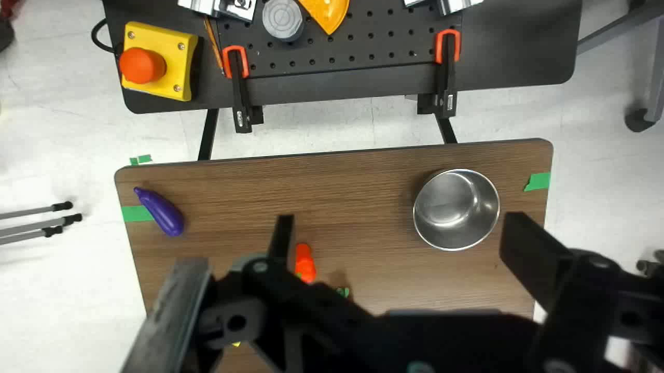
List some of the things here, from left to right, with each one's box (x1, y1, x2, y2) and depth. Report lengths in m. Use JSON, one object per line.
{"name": "green tape", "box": [121, 205, 154, 222], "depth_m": 0.567}
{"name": "yellow emergency stop box", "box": [121, 21, 198, 102], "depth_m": 0.468}
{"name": "purple toy eggplant", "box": [134, 187, 184, 236], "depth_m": 0.542}
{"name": "black orange clamp", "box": [222, 46, 264, 133], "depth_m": 0.487}
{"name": "metal pot", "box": [413, 169, 500, 251], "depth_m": 0.569}
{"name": "black orange clamp", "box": [418, 28, 461, 144], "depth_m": 0.483}
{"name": "green tape", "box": [524, 173, 550, 192], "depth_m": 0.555}

